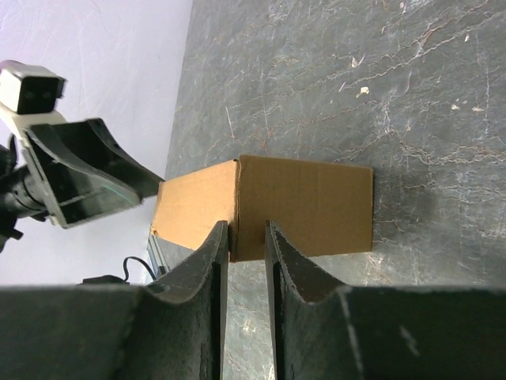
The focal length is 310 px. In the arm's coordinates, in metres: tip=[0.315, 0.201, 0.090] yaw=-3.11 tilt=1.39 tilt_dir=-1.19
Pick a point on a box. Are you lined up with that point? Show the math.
Box: at (319, 202)
Going straight down, the gripper lands at: (300, 232)
Offset right in the image ≈ 0.008 m
Offset up in the image ≈ 0.016 m
Image right, in the arm's axes = (cos(yaw), sin(yaw)) = (cos(-3.11), sin(-3.11)) = (-1.000, -0.032)
Image up, in the arm's axes = (-sin(yaw), cos(yaw)) = (0.032, -1.000)
Move = offset right × image right + offset up × image up = 0.008 × (-1.000, -0.032) + 0.016 × (0.032, -1.000) = (-0.007, -0.016) m
New position = tip + move = (0.315, 0.201) + (-0.007, -0.016) = (0.308, 0.185) m
Distance to move = √((-0.007)² + (-0.016)²) = 0.017 m
Lined up (within 0.02 m)? 0.017 < 0.02, so yes
